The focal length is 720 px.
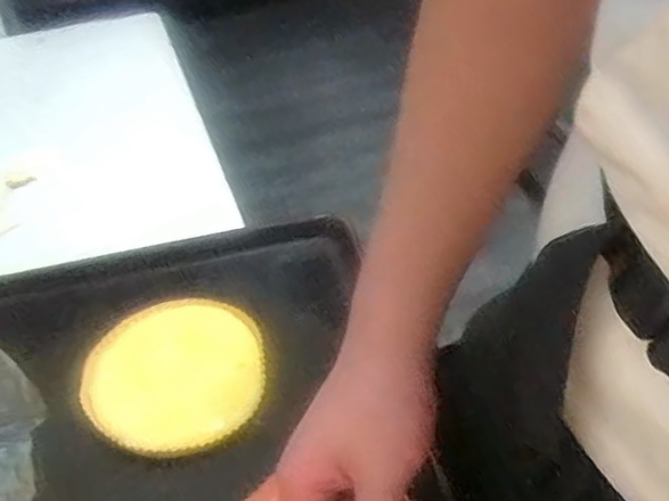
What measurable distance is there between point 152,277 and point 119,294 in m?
0.036

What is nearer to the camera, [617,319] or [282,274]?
[617,319]

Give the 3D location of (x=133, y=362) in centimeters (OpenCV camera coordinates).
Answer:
(-16.9, 9.5, 61.6)

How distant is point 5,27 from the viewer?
117.2cm

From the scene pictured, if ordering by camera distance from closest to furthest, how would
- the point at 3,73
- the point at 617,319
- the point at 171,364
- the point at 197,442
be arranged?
1. the point at 617,319
2. the point at 197,442
3. the point at 171,364
4. the point at 3,73

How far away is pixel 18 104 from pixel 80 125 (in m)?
0.094

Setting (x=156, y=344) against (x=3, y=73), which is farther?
(x=3, y=73)

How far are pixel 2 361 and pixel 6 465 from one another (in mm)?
79

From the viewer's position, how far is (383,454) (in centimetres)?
37.4

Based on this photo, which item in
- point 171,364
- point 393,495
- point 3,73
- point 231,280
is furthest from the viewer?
point 3,73

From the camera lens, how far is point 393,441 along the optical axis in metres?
0.373

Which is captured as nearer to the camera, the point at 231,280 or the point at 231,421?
the point at 231,421

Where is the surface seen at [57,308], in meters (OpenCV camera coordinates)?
(-0.244, 0.051, 0.648)

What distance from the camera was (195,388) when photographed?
597 millimetres

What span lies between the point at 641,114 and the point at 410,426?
22.4 centimetres

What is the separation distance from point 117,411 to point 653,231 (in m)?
0.473

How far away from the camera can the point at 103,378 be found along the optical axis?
0.602 m

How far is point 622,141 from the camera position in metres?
0.200

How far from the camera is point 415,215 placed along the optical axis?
0.376m

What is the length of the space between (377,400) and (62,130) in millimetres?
884

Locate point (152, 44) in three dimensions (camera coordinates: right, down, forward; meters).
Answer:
(-0.279, -0.315, 1.115)

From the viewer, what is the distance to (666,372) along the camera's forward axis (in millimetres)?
243

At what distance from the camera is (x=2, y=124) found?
103.9cm
